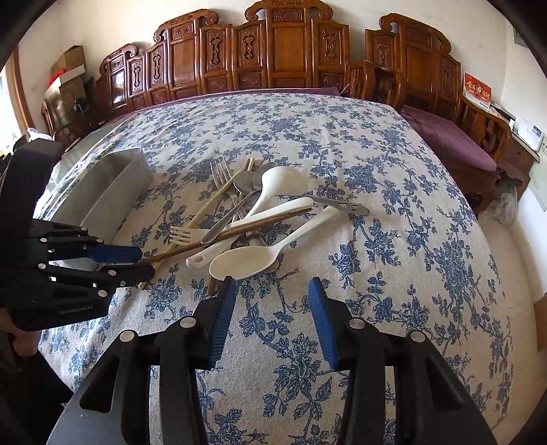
[request] How far from the camera would you say the spot at (246,320) is? Round it.
[reply] 16 cm
[request] Depth reading at the spot at (275,407)? Round it.
[reply] 11 cm
[request] So how far away from us is the spot at (118,139) in this picture? Round it.
[reply] 47 cm
[request] Going by depth from the camera, is the spot at (200,97) the nearer one relative to the spot at (126,194)? (yes/no)
[reply] No
[request] Say the depth of the spot at (147,239). Round it.
[reply] 22 cm
[request] Need depth of the spot at (372,227) from the camera. Round it.
[reply] 21 cm
